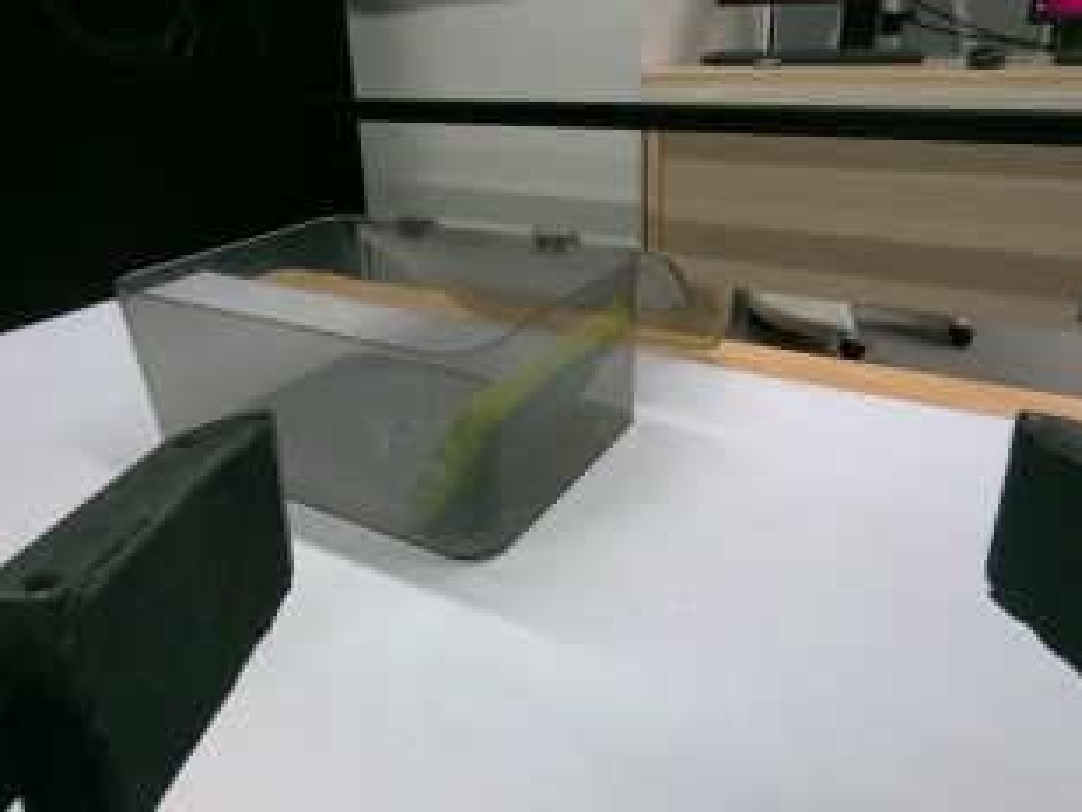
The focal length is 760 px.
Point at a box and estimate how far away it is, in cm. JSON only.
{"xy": [407, 386], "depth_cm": 29.6}
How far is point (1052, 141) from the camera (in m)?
0.944
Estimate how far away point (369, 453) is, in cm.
32.4
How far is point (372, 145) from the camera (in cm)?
183.9
